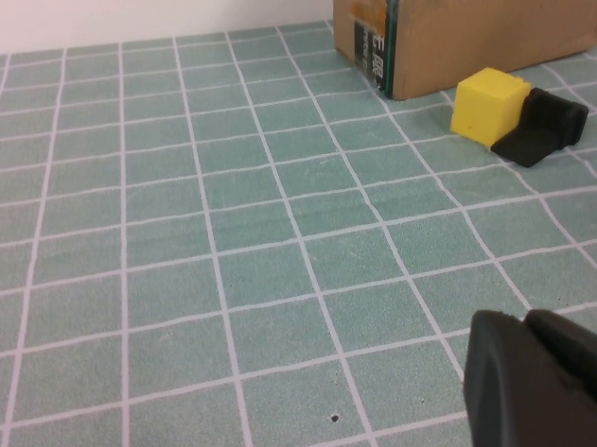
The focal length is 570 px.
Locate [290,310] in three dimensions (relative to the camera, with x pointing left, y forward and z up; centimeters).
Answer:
(0.4, 29.1, -4.5)

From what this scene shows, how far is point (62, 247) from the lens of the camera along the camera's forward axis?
1.123 feet

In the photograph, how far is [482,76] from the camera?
400 mm

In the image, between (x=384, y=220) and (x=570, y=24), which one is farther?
(x=570, y=24)

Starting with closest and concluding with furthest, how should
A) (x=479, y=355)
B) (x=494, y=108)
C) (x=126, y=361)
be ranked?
1. (x=479, y=355)
2. (x=126, y=361)
3. (x=494, y=108)

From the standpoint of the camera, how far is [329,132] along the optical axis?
42.6 centimetres

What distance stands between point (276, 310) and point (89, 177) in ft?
0.62

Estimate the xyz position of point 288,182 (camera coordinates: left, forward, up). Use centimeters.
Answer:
(0.7, 37.9, 2.7)

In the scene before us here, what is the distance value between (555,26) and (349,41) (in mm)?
169

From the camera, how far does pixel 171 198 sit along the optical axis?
1.225ft

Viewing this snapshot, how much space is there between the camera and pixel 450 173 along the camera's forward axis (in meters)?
0.38

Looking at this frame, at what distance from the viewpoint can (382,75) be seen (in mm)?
454

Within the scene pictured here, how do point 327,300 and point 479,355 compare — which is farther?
point 327,300

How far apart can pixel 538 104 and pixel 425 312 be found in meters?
0.19

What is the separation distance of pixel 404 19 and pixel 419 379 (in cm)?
27.2

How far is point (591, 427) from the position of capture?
0.204 feet

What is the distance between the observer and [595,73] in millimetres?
475

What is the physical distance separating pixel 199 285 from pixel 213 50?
12.65 inches

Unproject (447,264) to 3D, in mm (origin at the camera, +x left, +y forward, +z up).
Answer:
(-81, 310, -22)

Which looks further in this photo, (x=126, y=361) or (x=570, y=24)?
(x=570, y=24)

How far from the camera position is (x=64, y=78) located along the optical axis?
0.53m

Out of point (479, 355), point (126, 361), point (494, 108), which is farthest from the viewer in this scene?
point (494, 108)

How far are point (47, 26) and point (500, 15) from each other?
41.9 cm
